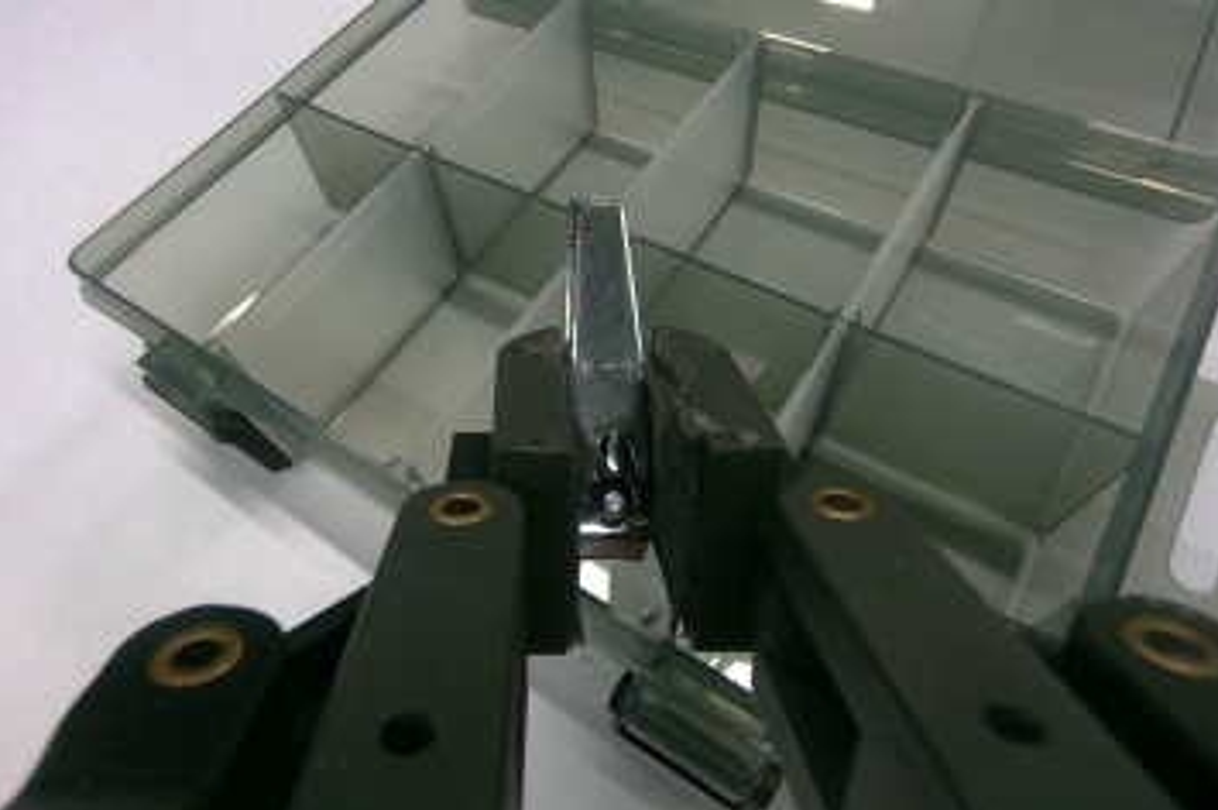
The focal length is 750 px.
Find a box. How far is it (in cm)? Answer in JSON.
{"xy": [416, 224], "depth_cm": 17.1}
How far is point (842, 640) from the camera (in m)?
0.060
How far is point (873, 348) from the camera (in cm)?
12.8
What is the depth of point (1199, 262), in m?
0.133
